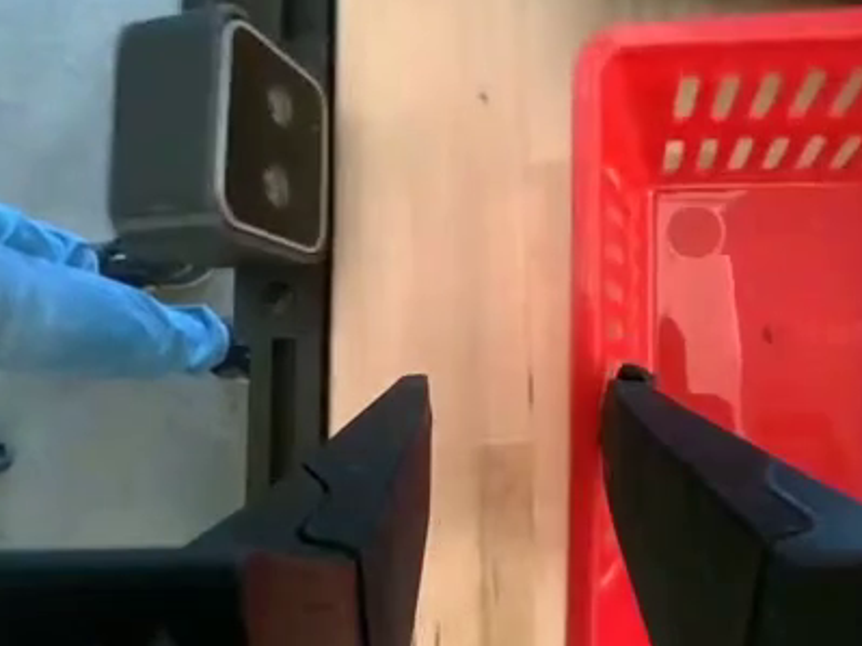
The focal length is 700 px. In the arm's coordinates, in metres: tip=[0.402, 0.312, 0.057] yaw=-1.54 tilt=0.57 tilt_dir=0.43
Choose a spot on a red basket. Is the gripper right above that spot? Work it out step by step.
Red basket: pixel (852, 256)
Going straight down, the gripper lands at: (556, 400)
Error right in the picture ≈ 0.064 m
Error up in the picture ≈ 0.031 m
Picture right, in the arm's axes = (cos(yaw), sin(yaw)) = (cos(-1.54), sin(-1.54)) = (0.031, -1.000)
Picture up, in the arm's axes = (-sin(yaw), cos(yaw)) = (1.000, 0.031)
Move = error right × picture right + error up × picture up = 0.064 × (0.031, -1.000) + 0.031 × (1.000, 0.031) = (0.033, -0.063) m
Target = tip + move = (0.402, 0.312) + (0.033, -0.063) = (0.435, 0.249) m
Distance to move = √(0.033² + (-0.063)²) = 0.071 m
Lined up (within 0.02 m)? 0.071 ≥ 0.02, so no
